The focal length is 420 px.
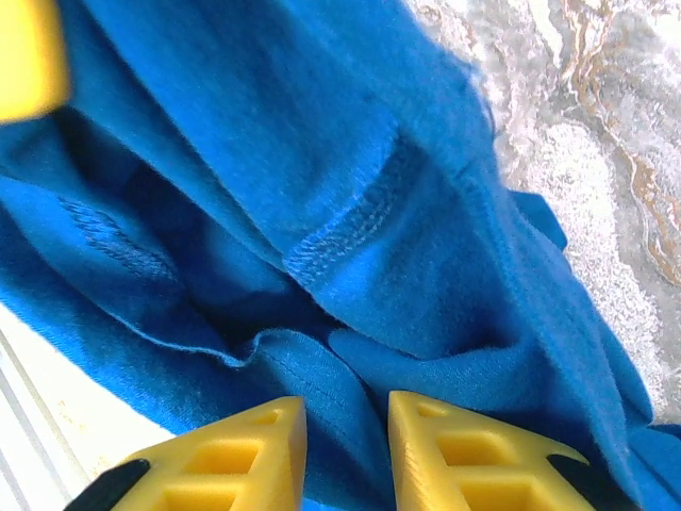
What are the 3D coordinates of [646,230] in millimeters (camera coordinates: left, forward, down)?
(-186, 252, -16)

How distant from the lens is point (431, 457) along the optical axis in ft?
0.209

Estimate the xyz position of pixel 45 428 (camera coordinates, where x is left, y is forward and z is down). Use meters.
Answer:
(0.220, 0.305, 0.128)

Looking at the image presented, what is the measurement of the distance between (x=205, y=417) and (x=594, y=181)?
27.3 centimetres

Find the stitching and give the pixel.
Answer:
(351, 225)

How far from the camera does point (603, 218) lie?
25.9 centimetres

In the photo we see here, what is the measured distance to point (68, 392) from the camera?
310 millimetres

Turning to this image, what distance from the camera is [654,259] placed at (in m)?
0.247

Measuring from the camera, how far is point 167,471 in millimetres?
62

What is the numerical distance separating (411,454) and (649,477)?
0.676ft

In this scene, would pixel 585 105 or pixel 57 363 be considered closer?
pixel 585 105

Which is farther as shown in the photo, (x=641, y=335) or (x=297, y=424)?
(x=641, y=335)

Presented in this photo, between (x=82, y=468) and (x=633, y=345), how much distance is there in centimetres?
37.1

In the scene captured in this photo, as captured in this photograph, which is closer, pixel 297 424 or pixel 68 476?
pixel 297 424

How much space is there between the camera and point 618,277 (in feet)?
0.816

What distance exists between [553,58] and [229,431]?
12.87 inches

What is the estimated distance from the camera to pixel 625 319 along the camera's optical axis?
242 millimetres

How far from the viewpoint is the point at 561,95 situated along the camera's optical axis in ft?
0.934
